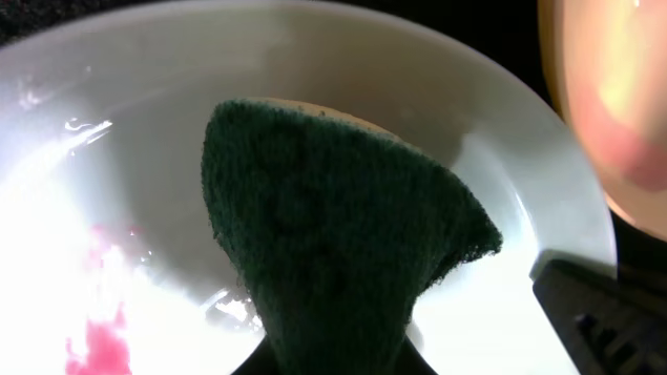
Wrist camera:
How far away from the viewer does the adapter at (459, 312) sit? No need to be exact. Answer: No adapter in view, so I can't say.
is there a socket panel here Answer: no
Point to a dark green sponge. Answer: (334, 241)
